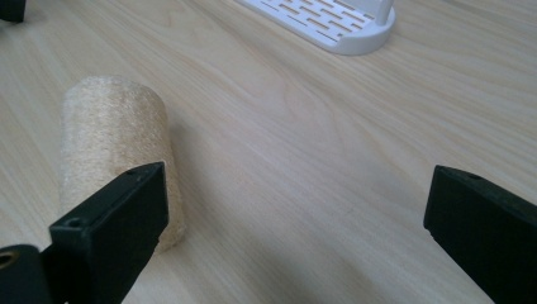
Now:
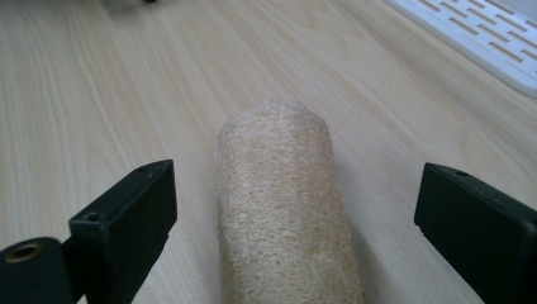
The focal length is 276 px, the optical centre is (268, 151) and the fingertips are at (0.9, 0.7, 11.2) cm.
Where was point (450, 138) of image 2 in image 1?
[275, 92]
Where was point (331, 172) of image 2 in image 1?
[158, 127]
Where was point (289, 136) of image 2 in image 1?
[105, 98]
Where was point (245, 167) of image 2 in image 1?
[70, 126]
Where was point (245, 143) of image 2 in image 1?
[71, 109]
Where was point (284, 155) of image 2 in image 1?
[99, 111]
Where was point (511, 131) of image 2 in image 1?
[319, 79]
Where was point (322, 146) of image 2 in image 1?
[141, 104]
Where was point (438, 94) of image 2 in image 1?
[269, 62]
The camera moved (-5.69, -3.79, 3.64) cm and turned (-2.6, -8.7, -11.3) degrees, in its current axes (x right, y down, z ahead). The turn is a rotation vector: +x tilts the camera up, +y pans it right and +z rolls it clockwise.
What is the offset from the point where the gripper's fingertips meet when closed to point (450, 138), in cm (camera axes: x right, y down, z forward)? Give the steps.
Same point in image 1: (275, 92)
Lens distortion: small
Corrected for the turn = (275, 92) rotated by (2.6, 8.7, 11.3) degrees = (331, 84)
Shift in x = 331 - 450 = -119 px
Pixels from centre = 331 - 268 = 63 px
Depth = (focal length · move right - pixels from centre · move ahead) / shift = (276 · (-5.69) - 63 · 3.64) / (-119) = (-1570.44 - 229.32) / (-119) = -1799.76 / (-119) = 15.1 cm
Right of the camera = (x - centre x) · depth / focal length = (450 - 268) · 15.1 / 276 = 10.0 cm
Down from the camera = (y - centre y) · depth / focal length = (138 - 151) · 15.1 / 276 = -0.7 cm
Offset = (right, down, depth) - fingertips = (10.0, -0.7, 15.1) - (0.9, 0.7, 11.2) = (9.1, -1.4, 3.9) cm
Would the fingertips close on that exact spot? no
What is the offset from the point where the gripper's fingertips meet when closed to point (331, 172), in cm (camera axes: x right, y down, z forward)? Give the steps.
Same point in image 1: (158, 127)
Lens distortion: small
Corrected for the turn = (158, 127) rotated by (2.6, 8.7, 11.3) degrees = (211, 99)
Shift in x = 211 - 331 = -120 px
Pixels from centre = 211 - 268 = -57 px
Depth = (focal length · move right - pixels from centre · move ahead) / shift = (276 · (-5.69) - (-57) · 3.64) / (-120) = (-1570.44 - (-207.48)) / (-120) = -1362.96 / (-120) = 11.4 cm
Right of the camera = (x - centre x) · depth / focal length = (331 - 268) · 11.4 / 276 = 2.6 cm
Down from the camera = (y - centre y) · depth / focal length = (172 - 151) · 11.4 / 276 = 0.9 cm
Offset = (right, down, depth) - fingertips = (2.6, 0.9, 11.4) - (0.9, 0.7, 11.2) = (1.7, 0.2, 0.2) cm
Would the fingertips close on that exact spot? yes
